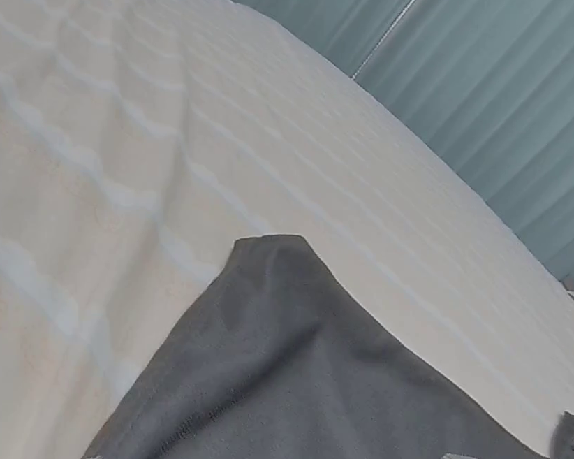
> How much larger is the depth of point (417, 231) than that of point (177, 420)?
about 34.0 centimetres
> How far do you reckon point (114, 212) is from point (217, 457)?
about 13.3 centimetres
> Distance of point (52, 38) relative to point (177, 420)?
about 34.2 centimetres
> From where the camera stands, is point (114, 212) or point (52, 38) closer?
point (114, 212)
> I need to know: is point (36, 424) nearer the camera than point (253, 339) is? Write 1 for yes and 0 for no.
1
